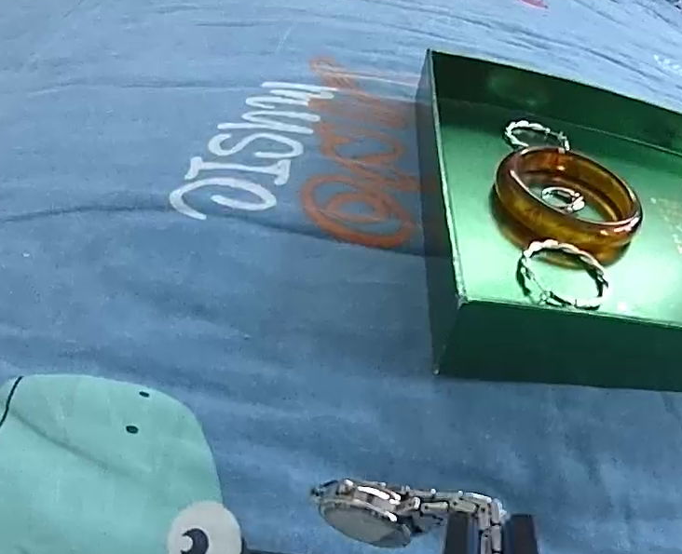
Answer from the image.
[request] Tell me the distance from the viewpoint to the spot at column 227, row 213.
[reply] 24.2 centimeters
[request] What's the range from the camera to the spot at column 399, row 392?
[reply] 18.4 centimeters
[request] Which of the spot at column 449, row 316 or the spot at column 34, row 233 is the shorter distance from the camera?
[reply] The spot at column 449, row 316
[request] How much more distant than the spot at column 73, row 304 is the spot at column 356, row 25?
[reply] 25.1 centimeters
